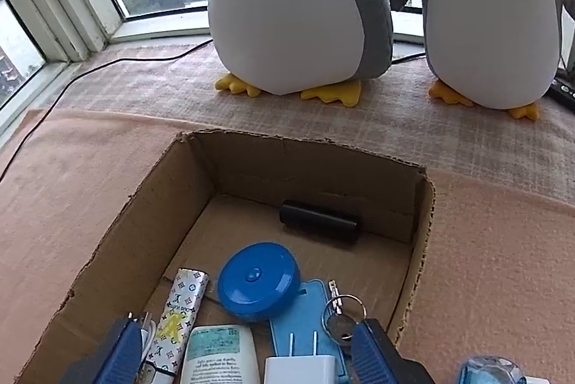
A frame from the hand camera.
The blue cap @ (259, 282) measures 5.0 centimeters across.
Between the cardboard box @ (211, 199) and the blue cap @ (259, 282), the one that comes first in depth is the blue cap.
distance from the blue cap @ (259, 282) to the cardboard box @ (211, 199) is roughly 9.6 centimeters
